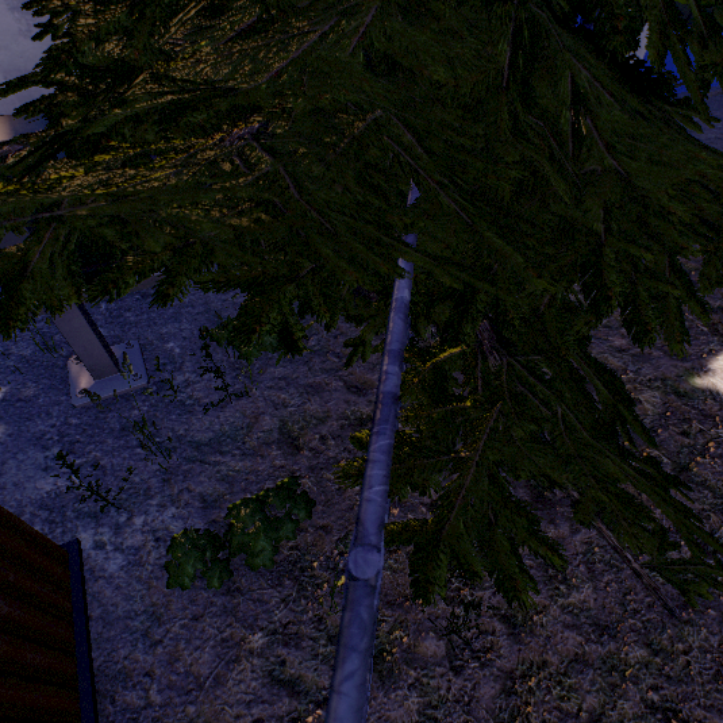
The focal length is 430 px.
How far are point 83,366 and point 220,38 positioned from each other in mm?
2705

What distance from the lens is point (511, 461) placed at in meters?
1.30

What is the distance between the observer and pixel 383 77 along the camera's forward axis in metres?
1.54

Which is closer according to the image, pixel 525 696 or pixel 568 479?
pixel 568 479

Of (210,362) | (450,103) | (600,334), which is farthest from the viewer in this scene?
(600,334)

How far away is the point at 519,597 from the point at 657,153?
183cm

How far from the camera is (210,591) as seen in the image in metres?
2.51

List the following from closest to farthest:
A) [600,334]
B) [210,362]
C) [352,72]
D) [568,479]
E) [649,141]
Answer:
1. [568,479]
2. [352,72]
3. [649,141]
4. [210,362]
5. [600,334]

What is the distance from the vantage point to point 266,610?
2428 mm

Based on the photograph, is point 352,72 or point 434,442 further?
point 352,72

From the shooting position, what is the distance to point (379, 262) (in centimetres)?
70

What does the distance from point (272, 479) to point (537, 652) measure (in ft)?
6.26

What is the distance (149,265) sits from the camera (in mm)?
1616

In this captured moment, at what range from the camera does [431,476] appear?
47.7 inches

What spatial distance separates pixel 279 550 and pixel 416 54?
8.29 feet

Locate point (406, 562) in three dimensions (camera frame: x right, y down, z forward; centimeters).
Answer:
(28, 124, 259)

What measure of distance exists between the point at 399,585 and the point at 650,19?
9.92ft

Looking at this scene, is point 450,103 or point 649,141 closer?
point 450,103

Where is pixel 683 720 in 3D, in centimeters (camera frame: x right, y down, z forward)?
(163, 183, 203)

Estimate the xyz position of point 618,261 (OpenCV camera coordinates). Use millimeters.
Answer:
(857, -330, 1412)

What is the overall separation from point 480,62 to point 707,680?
3154 millimetres

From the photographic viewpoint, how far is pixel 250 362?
3.45 m

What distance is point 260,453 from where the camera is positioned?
10.3 feet
